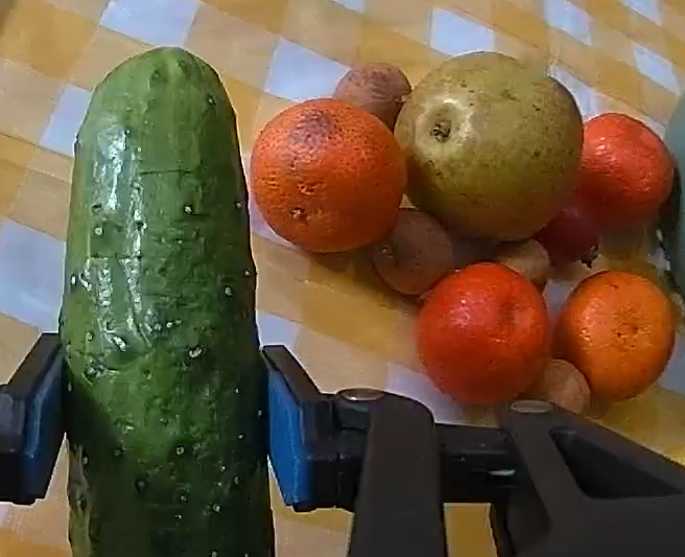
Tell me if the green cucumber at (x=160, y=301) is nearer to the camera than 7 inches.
Yep
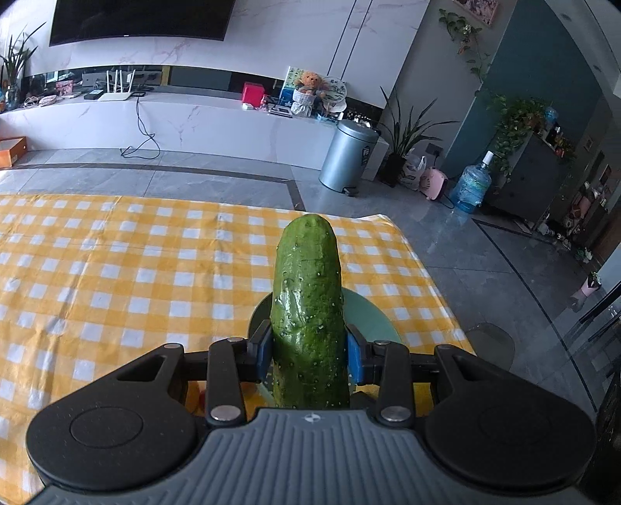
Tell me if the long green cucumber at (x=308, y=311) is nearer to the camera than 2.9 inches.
Nope
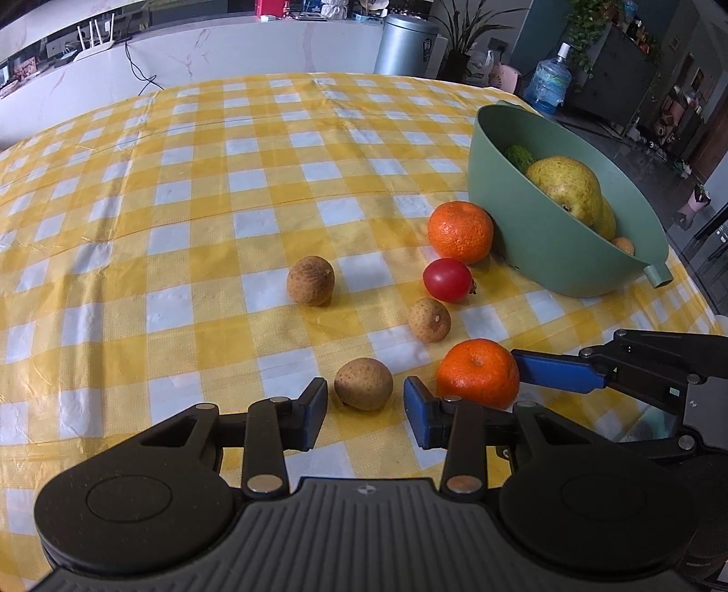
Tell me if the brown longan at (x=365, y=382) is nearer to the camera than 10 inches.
Yep
